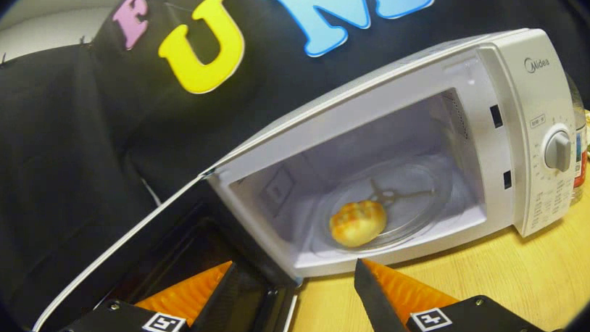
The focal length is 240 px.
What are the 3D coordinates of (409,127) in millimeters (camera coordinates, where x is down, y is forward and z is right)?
(-84, 410, 216)

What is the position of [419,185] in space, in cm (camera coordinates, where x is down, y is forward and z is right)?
(3.3, 33.4, 19.4)

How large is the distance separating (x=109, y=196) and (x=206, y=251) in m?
0.775

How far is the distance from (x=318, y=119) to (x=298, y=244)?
0.716ft

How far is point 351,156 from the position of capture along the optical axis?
1.568ft

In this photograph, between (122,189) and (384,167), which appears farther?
(122,189)

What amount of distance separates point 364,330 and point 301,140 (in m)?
0.240

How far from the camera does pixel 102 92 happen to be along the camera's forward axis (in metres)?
0.733

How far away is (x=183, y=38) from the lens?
1.813 ft

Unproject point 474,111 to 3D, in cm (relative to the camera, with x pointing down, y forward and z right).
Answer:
(-5.5, 15.4, 15.2)

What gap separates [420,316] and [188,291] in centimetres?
11.0

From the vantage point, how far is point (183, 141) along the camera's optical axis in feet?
2.279

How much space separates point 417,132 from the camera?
1.338 feet

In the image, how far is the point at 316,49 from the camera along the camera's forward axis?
18.33 inches

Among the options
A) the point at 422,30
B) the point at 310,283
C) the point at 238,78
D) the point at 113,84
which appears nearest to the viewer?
the point at 310,283

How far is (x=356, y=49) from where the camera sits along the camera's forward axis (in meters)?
0.439

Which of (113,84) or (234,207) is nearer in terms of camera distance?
(234,207)

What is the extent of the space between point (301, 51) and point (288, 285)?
1.697ft

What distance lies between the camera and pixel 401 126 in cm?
41.4

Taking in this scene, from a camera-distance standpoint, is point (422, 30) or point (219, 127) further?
point (219, 127)

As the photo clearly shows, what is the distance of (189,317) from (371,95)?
0.660ft

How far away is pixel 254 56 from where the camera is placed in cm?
51.7

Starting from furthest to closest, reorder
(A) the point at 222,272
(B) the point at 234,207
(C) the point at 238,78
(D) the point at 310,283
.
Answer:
1. (C) the point at 238,78
2. (D) the point at 310,283
3. (B) the point at 234,207
4. (A) the point at 222,272
